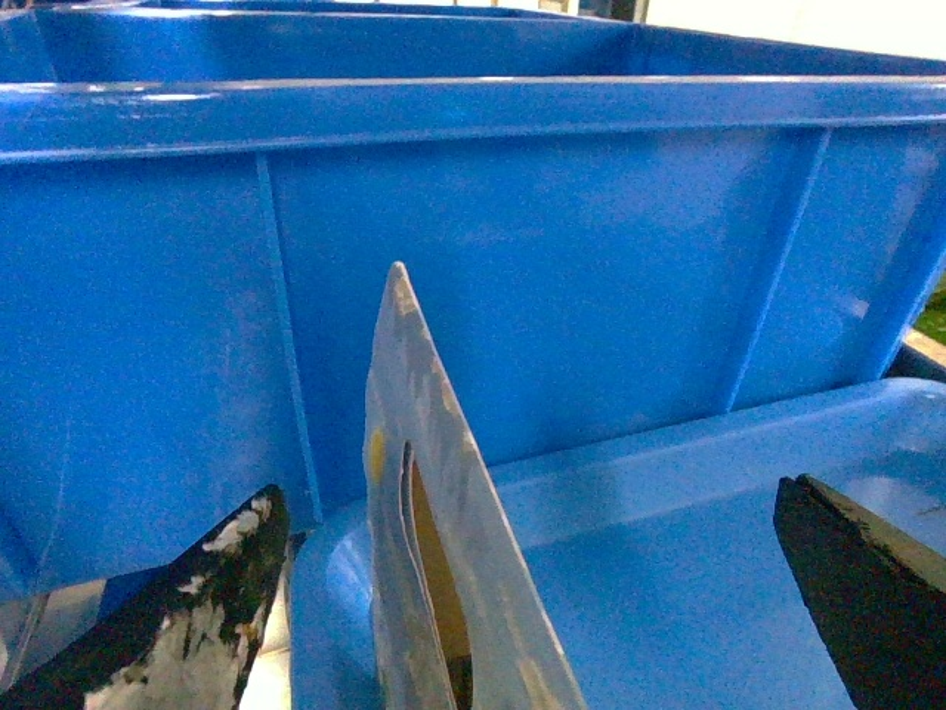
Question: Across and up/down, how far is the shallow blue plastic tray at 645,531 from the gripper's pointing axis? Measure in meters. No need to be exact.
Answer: right: 0.06 meters, then down: 0.12 meters

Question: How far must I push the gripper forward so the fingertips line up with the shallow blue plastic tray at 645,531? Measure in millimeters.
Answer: approx. 111 millimeters

